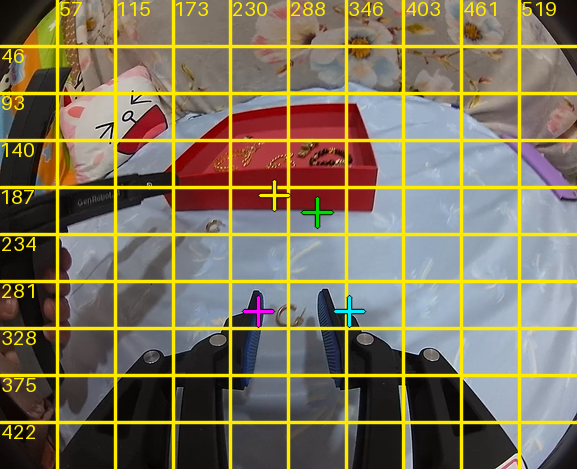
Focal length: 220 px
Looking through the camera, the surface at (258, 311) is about 4.2 inches away.
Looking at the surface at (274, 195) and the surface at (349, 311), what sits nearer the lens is the surface at (349, 311).
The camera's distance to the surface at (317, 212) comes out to 8.5 inches.
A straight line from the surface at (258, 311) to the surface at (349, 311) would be 2.8 inches long.
